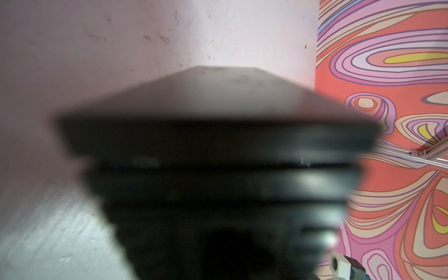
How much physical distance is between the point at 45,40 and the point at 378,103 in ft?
2.749

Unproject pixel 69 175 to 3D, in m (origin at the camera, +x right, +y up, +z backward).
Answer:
(-0.079, -0.018, -0.080)

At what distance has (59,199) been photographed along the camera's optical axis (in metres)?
0.079

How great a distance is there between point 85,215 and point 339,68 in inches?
27.69

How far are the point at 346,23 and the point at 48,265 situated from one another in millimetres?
647

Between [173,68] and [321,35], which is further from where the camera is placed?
[321,35]

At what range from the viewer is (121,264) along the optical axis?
0.381 ft

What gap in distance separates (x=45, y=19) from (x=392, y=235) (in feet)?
3.330

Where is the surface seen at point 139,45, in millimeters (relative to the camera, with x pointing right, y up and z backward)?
(-50, 50, -91)

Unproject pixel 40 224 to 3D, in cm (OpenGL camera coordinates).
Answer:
(-8.9, -3.9, -7.6)

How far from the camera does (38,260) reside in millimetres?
79

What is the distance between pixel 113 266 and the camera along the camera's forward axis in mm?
111

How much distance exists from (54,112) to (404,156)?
1088 millimetres

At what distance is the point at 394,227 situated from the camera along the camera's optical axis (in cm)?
63.3

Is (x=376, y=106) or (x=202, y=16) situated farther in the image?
(x=376, y=106)

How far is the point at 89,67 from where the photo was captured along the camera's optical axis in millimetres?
76

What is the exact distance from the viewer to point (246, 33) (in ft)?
0.563

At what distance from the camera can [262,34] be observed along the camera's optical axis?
0.199 metres

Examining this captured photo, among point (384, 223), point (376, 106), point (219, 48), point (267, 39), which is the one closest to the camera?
point (219, 48)

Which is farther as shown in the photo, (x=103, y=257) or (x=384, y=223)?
(x=384, y=223)

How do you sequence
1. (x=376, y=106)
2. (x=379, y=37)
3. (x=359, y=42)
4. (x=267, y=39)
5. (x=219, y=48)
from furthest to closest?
(x=376, y=106)
(x=359, y=42)
(x=379, y=37)
(x=267, y=39)
(x=219, y=48)

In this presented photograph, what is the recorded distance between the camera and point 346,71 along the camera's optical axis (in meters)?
0.537

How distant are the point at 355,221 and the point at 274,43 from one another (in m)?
0.824
